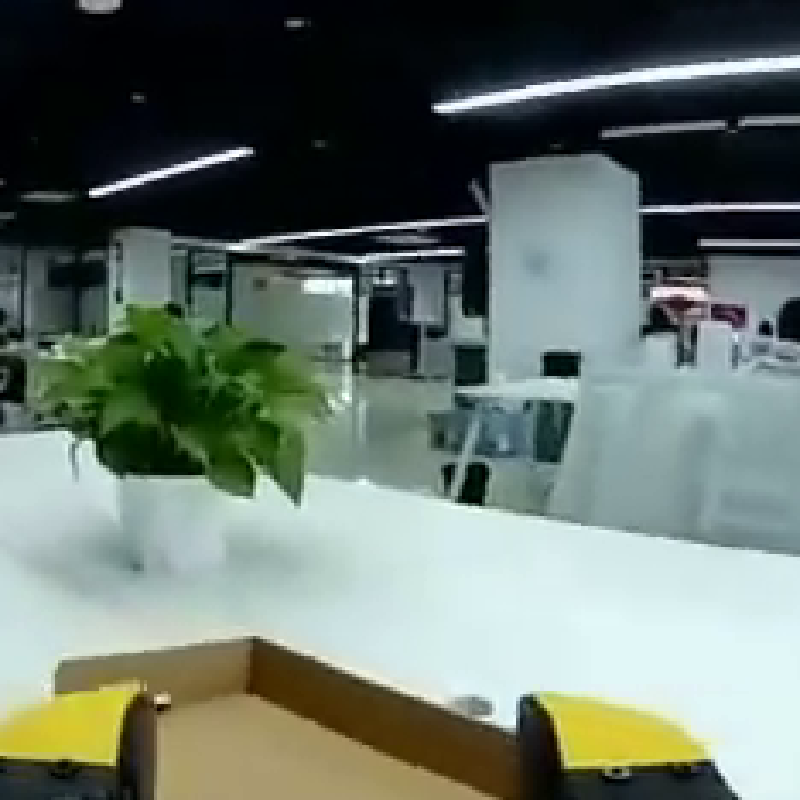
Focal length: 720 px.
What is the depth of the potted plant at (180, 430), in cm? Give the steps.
Physical span ≈ 26.3 cm
Endpoints: (113, 473), (298, 357)
Apparent span = √((298 - 113)² + (473 - 357)²) = 218 px
Depth = focal length × physical span / apparent span = 720 × 26.3 / 218 = 86.9 cm
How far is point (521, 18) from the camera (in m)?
3.15
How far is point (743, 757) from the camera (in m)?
0.41
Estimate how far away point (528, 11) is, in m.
3.08
